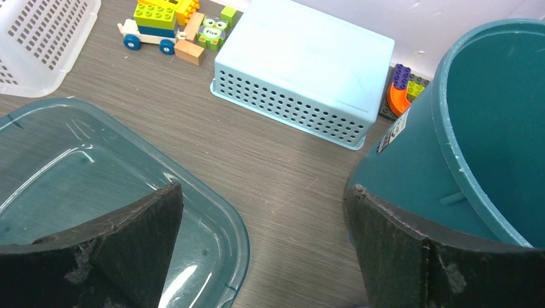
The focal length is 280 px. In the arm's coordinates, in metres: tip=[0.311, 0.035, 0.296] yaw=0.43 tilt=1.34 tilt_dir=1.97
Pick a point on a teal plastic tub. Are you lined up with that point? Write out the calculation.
Teal plastic tub: pixel (453, 165)
Spot straight below the gripper: (242, 247)
Error right in the image ≈ 0.130 m
Error up in the image ≈ 0.027 m
Image right, in the arm's axes = (cos(yaw), sin(yaw)) = (cos(0.43), sin(0.43)) = (0.909, 0.417)
Image up, in the arm's axes = (-sin(yaw), cos(yaw)) = (-0.417, 0.909)
Move = error right × image right + error up × image up = 0.130 × (0.909, 0.417) + 0.027 × (-0.417, 0.909) = (0.107, 0.079) m
Target = tip + move = (0.311, 0.035) + (0.107, 0.079) = (0.418, 0.114) m
Length of the move = √(0.107² + 0.079²) = 0.133 m
Lined up (within 0.02 m)? 0.133 ≥ 0.02, so no
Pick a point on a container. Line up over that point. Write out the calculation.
Container: pixel (80, 167)
Spot straight below the gripper: (242, 247)
Error right in the image ≈ -0.246 m
Error up in the image ≈ 0.123 m
Image right, in the arm's axes = (cos(yaw), sin(yaw)) = (cos(0.43), sin(0.43)) = (0.909, 0.417)
Image up, in the arm's axes = (-sin(yaw), cos(yaw)) = (-0.417, 0.909)
Move = error right × image right + error up × image up = -0.246 × (0.909, 0.417) + 0.123 × (-0.417, 0.909) = (-0.275, 0.009) m
Target = tip + move = (0.311, 0.035) + (-0.275, 0.009) = (0.036, 0.044) m
Length of the move = √((-0.275)² + 0.009²) = 0.275 m
Lined up already (within 0.02 m)? 0.275 ≥ 0.02, so no
